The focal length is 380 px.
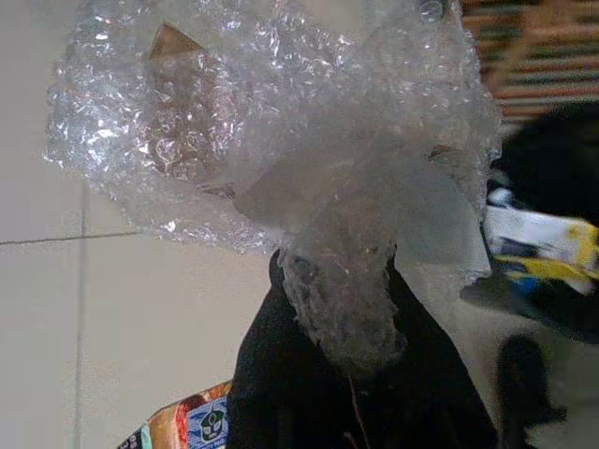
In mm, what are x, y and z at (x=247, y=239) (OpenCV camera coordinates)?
(-16, 5, 115)

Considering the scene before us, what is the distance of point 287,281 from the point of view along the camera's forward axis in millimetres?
66

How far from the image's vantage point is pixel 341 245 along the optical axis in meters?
0.065

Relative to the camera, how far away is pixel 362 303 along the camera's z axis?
0.062 m

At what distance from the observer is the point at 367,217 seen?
2.76 inches

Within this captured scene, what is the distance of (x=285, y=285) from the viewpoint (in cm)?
6.6

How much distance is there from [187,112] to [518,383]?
0.673 meters

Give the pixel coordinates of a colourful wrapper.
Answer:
[182,426]

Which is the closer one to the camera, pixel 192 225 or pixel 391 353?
pixel 391 353

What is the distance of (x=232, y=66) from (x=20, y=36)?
956mm

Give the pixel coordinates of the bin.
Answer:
(552, 172)

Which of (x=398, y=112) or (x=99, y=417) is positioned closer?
(x=398, y=112)

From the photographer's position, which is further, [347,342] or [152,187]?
[152,187]

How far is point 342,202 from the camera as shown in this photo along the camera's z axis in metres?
0.071

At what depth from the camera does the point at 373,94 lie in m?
0.108

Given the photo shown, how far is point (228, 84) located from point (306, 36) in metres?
0.029

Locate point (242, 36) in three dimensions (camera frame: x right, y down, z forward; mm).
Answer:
(-19, -59, 120)

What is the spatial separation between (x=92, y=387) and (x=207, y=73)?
28.51 inches

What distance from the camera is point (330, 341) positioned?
0.062 m
